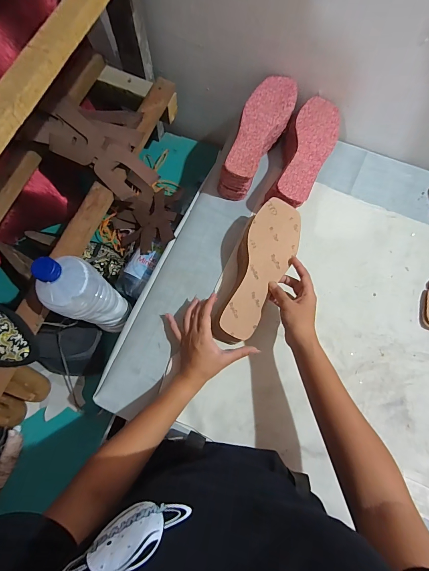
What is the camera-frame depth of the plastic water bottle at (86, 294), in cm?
49.2
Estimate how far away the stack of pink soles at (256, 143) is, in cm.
60.2
